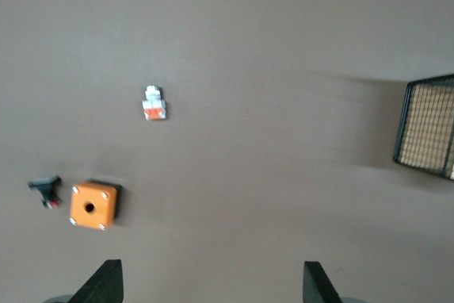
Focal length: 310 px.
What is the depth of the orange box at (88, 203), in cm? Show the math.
True span ≈ 8.7 cm
Opposite edges: (71, 200), (117, 209)
Span in pixels = √((117 − 71)² + (209 − 200)²) = 47 px
Depth = focal length × true span ÷ span in pixels = 310 × 8.7 ÷ 47 = 57.4 cm
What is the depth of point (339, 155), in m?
0.61
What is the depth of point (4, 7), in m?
0.60
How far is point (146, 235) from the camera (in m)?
0.66
